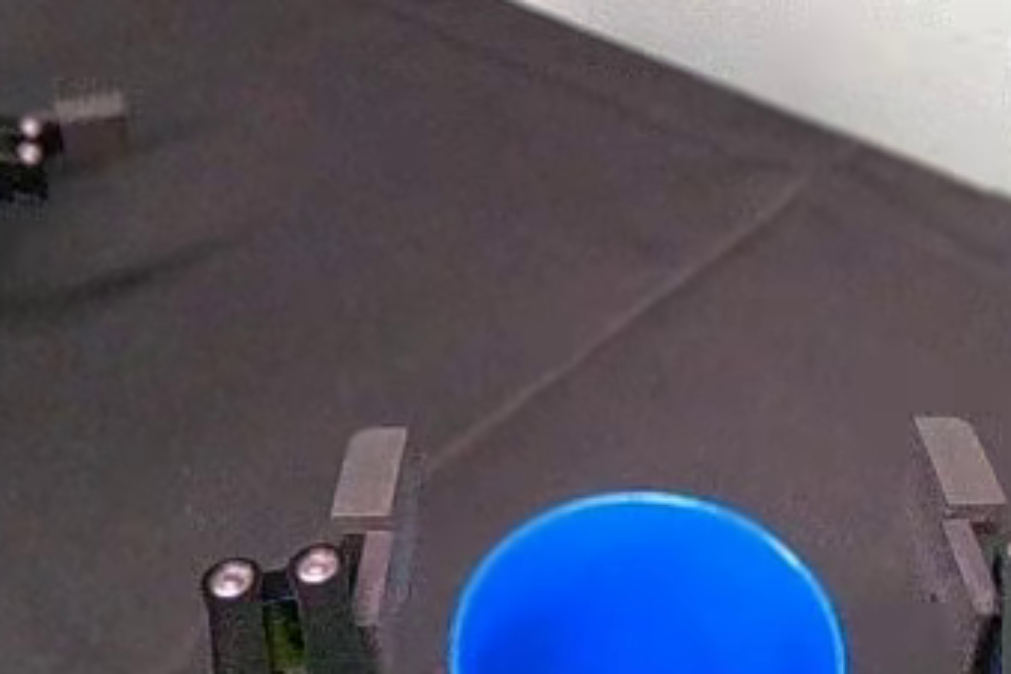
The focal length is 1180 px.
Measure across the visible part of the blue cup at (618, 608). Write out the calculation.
Physical span ≈ 6.2 cm
Edges: (453, 620), (828, 595)
Span in the image = √((828 - 453)² + (620 - 595)²) = 376 px
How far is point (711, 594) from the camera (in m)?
0.215
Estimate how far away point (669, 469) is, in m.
0.344
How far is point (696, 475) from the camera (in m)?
0.342
